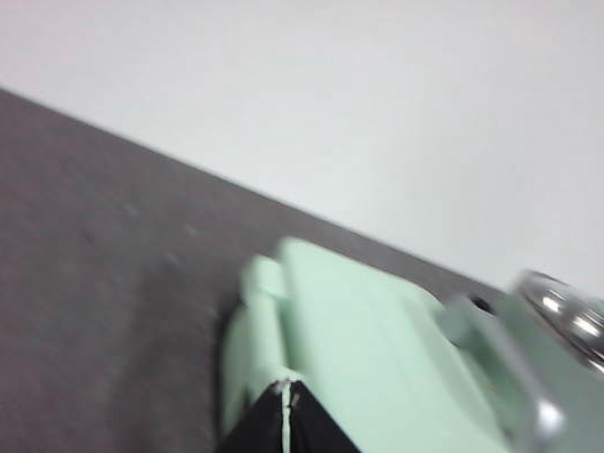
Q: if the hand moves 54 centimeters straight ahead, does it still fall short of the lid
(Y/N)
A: N
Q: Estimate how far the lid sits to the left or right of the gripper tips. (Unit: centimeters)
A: right by 24.6
